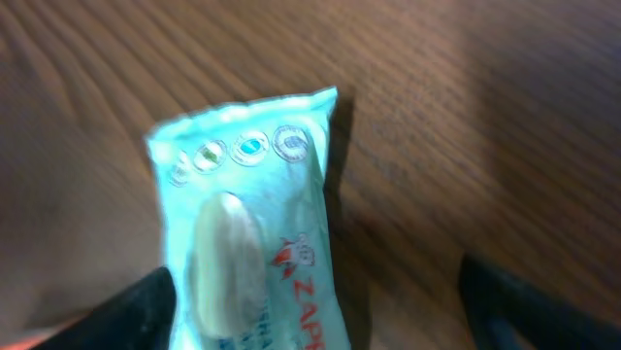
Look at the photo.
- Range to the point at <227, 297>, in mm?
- Roughly 96 mm from the viewpoint.
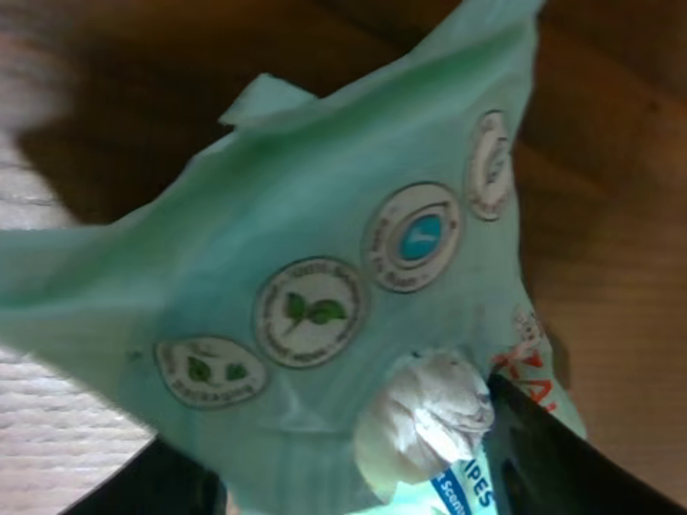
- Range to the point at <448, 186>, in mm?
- Roughly 71 mm from the viewpoint.
